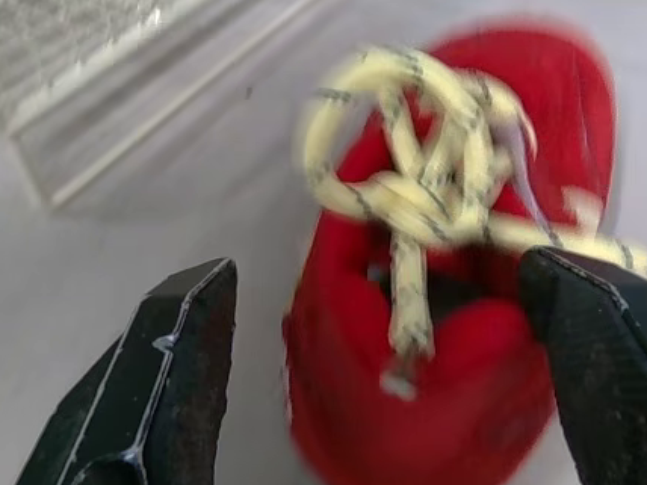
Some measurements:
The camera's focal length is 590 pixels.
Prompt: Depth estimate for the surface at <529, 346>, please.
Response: About 101 mm from the camera.

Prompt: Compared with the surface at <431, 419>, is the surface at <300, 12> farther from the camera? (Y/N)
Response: Y.

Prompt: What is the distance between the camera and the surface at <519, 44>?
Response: 165 mm from the camera.

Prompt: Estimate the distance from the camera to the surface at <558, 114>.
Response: It's about 158 mm away.

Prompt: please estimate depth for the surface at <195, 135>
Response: Maybe 192 mm.

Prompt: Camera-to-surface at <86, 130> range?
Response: Around 192 mm.

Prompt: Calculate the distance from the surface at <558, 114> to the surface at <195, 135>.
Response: Roughly 111 mm in a straight line.

